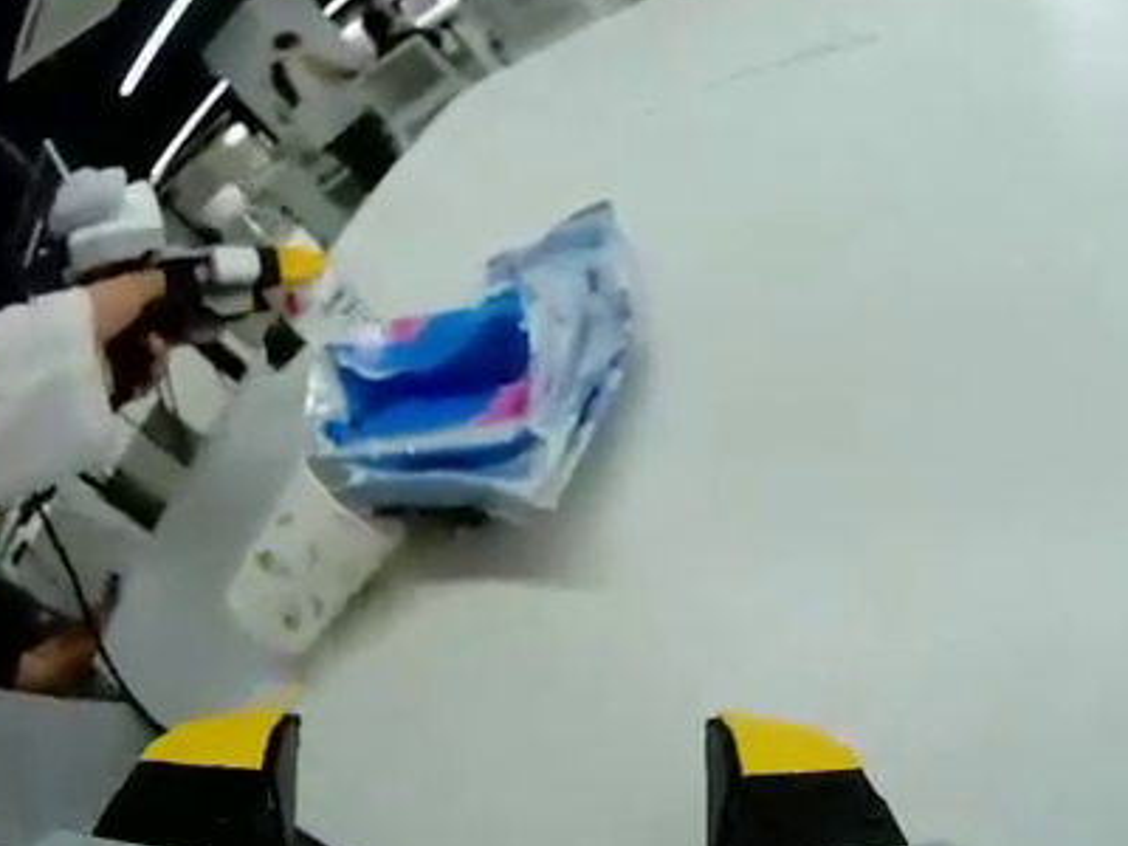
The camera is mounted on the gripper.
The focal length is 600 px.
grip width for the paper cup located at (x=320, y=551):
53mm.
